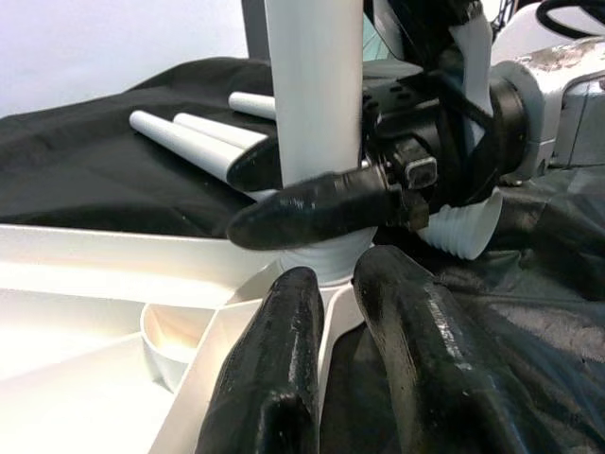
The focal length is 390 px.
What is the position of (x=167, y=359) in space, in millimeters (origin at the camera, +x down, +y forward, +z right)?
(48, 138, -51)

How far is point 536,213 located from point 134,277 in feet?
0.75

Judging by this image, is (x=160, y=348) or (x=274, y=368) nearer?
(x=274, y=368)

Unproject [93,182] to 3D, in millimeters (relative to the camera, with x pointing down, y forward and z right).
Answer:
(-37, 311, -176)

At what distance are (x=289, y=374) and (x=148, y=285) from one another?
0.524 ft

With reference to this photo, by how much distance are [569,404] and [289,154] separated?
5.44 inches

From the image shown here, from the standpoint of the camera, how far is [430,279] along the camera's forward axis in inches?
3.03

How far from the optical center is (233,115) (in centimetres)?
41.9

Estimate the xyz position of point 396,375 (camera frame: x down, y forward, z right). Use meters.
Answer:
(0.027, 0.070, 0.016)

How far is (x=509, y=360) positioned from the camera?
14.8cm

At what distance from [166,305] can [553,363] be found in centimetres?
15.5

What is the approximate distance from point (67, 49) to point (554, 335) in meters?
0.72

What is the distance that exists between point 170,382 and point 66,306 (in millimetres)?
73

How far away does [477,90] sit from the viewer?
147 mm

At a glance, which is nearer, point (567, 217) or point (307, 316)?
point (307, 316)

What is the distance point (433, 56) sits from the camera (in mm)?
154

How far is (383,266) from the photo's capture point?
0.284ft

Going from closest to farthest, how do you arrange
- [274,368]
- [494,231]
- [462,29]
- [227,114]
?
[274,368], [462,29], [494,231], [227,114]

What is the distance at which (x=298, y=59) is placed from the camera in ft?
0.46

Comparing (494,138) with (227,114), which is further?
(227,114)

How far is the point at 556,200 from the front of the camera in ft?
0.75

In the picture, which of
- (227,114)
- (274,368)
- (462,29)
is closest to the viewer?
(274,368)

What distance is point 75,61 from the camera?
60.4cm
